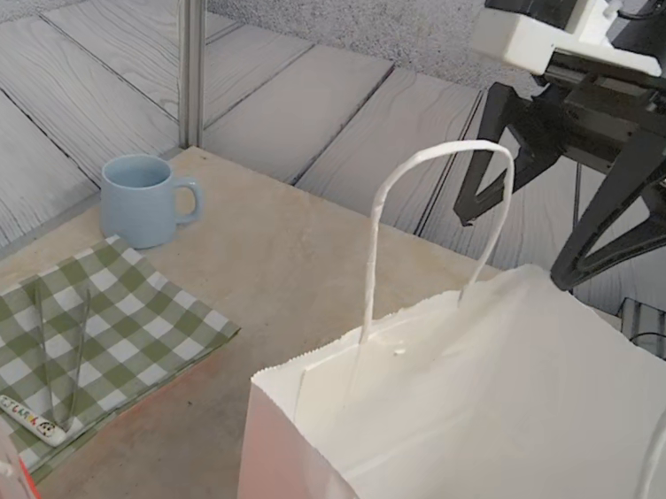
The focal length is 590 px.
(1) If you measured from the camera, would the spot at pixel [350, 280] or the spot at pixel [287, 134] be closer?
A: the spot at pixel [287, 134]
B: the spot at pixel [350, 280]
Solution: B: the spot at pixel [350, 280]
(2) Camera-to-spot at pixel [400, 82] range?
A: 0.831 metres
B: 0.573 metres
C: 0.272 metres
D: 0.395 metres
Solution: A: 0.831 metres
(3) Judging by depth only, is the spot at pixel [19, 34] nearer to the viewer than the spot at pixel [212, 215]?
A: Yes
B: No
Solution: A: Yes
